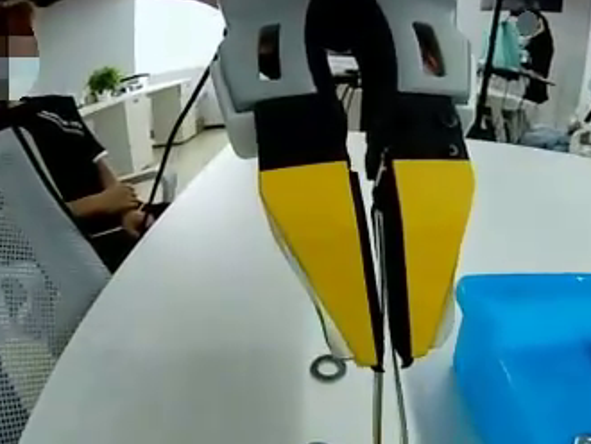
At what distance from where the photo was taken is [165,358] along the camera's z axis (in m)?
0.206

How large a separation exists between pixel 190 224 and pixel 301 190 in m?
0.307

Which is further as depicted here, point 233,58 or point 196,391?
point 196,391

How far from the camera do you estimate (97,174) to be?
93.2 centimetres

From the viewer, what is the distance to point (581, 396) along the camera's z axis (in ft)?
0.466

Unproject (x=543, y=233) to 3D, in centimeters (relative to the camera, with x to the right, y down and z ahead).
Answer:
(24.5, 0.3, 32.1)

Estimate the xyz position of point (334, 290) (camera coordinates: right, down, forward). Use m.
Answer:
(0.008, 0.015, 0.080)

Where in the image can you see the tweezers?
[402, 434]

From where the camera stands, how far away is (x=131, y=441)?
6.04 inches

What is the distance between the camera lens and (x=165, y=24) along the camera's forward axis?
3950mm

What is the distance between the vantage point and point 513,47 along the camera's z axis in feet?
4.865

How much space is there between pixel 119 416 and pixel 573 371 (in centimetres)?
25.8

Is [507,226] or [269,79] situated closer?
[269,79]

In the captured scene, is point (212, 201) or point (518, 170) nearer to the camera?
point (212, 201)

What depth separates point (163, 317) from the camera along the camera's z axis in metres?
0.242

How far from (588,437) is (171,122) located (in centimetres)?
420.5

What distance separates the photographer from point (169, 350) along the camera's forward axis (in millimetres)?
213
